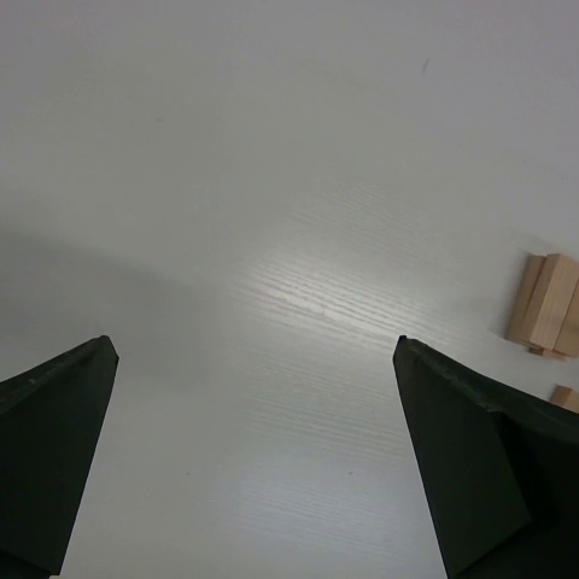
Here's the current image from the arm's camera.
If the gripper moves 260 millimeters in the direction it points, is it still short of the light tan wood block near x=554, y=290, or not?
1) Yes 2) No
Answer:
2
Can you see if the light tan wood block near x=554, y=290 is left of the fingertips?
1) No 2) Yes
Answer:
1
